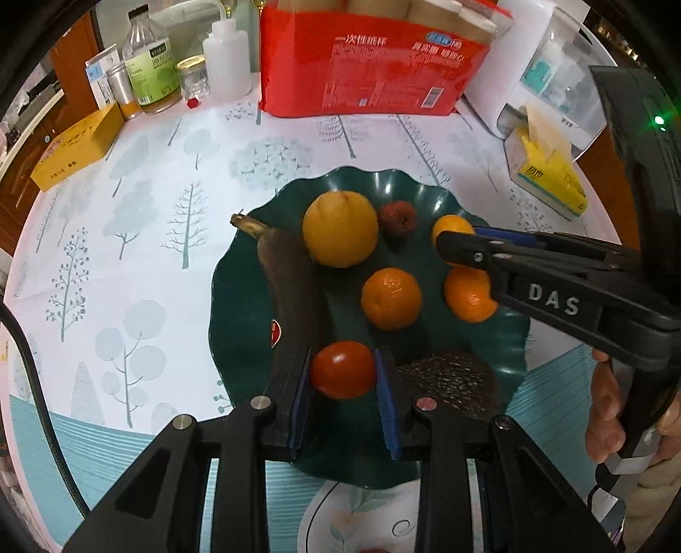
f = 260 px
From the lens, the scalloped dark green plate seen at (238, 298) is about sixteen centimetres away.
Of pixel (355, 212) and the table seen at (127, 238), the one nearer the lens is pixel (355, 212).
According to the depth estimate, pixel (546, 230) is twenty-six centimetres from the camera.
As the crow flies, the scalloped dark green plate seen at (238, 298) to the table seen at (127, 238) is fifteen centimetres.
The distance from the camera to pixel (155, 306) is seventeen centimetres.
